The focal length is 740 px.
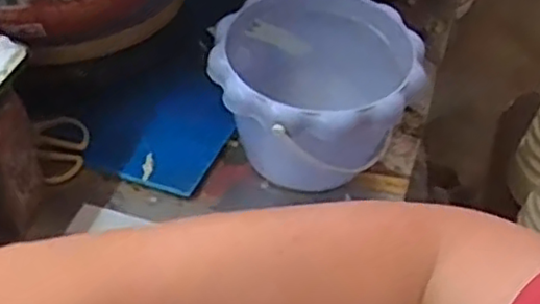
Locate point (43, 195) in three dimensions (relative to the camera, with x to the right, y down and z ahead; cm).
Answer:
(-18.4, 3.5, 59.2)

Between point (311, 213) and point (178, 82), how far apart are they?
35.0 centimetres

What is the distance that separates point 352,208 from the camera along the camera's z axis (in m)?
0.350

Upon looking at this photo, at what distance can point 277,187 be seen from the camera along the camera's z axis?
605 millimetres

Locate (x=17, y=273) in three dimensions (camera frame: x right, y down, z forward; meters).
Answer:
(-0.110, 0.052, 0.316)

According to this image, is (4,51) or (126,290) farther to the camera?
(4,51)

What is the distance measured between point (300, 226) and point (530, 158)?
2.216 ft

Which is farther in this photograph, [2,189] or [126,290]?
[2,189]

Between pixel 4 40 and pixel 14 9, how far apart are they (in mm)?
24

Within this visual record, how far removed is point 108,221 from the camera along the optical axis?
1.906 ft

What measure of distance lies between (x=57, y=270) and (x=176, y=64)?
38.3 cm

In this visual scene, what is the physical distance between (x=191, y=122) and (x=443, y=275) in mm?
354

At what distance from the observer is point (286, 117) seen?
19.96 inches

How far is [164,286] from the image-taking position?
327 mm

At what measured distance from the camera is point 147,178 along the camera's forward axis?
1.989ft

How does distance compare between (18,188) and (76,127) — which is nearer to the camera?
(18,188)

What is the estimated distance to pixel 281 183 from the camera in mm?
603

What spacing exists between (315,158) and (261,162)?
3.26 inches

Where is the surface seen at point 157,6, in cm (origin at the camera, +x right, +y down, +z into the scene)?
(-8.7, -11.3, 57.1)

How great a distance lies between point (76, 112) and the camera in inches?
25.27

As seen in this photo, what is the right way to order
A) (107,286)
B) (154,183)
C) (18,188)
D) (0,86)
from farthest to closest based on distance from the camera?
(154,183)
(18,188)
(0,86)
(107,286)

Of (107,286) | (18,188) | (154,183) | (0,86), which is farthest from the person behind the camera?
(154,183)

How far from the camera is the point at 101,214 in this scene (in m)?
0.584
